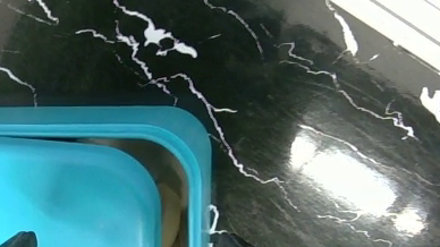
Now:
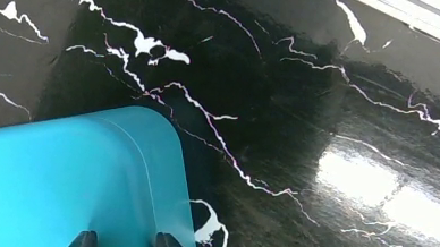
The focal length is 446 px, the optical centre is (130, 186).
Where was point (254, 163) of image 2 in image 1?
[247, 153]
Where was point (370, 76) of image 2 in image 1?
[356, 84]
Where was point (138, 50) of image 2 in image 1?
[148, 40]
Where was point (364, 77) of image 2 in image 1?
[351, 84]
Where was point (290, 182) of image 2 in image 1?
[278, 172]
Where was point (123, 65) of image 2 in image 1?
[131, 53]
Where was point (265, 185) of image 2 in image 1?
[256, 173]
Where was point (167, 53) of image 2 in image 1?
[175, 46]
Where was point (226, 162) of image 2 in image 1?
[222, 151]
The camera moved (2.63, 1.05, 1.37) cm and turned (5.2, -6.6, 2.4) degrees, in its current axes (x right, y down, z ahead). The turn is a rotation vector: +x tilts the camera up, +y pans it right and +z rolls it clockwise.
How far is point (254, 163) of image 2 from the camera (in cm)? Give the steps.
Same point in image 1: (247, 153)
Lens distortion: small
With the camera's turn undone = (247, 153) rotated by (-5.2, 6.6, -2.4) degrees = (303, 187)
Shift in x = 303 - 254 = 49 px
Pixels from centre = 303 - 130 = 173 px
Depth = (focal length × move right - pixels from centre × move ahead) / shift = (446 × 2.63 - 173 × 1.37) / 49 = (1172.98 - 237.01) / 49 = 935.97 / 49 = 19.1 cm
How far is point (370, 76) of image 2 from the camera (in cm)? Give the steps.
Same point in image 1: (356, 84)
Lens distortion: small
With the camera's turn undone = (356, 84) rotated by (-5.2, 6.6, -2.4) degrees = (416, 110)
Shift in x = 416 - 370 = 46 px
Pixels from centre = 416 - 130 = 286 px
Depth = (focal length × move right - pixels from centre × move ahead) / shift = (446 × 2.63 - 286 × 1.37) / 46 = (1172.98 - 391.82) / 46 = 781.16 / 46 = 17.0 cm
